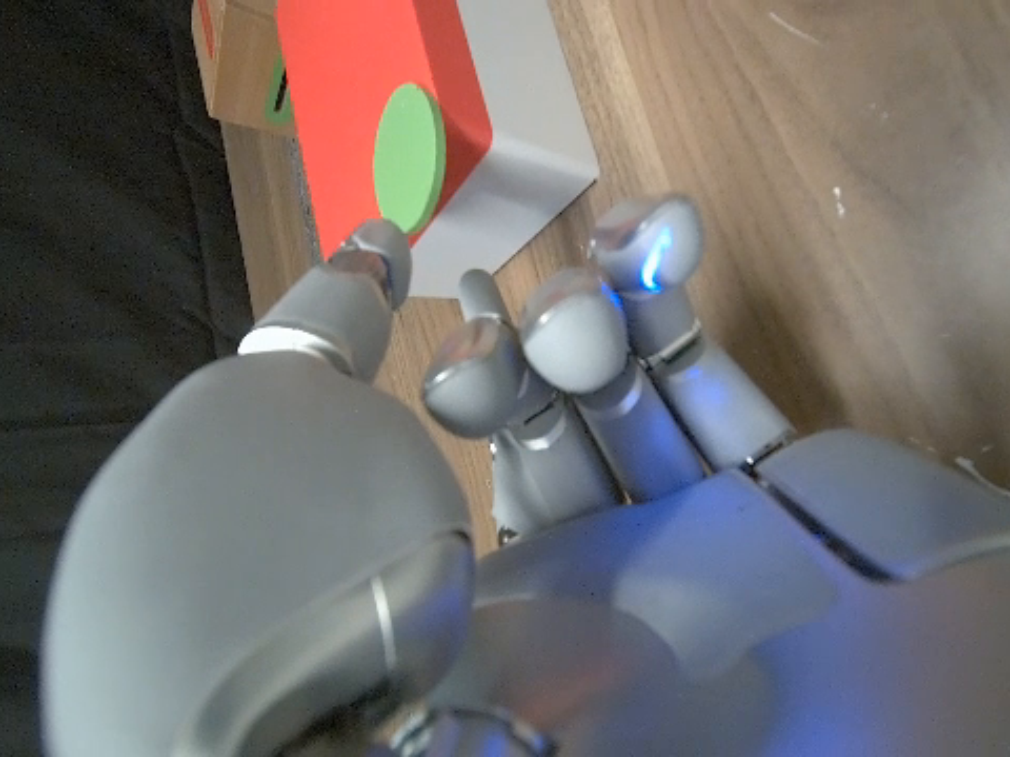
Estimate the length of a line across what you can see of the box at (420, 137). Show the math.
Real size ≈ 13.6 cm
Edge pixels: (304, 159), (579, 109)
Apparent size = √((579 - 304)² + (159 - 109)²) = 280 px
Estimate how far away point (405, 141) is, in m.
0.16
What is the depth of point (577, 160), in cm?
19.4
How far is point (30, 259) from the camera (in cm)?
55.1
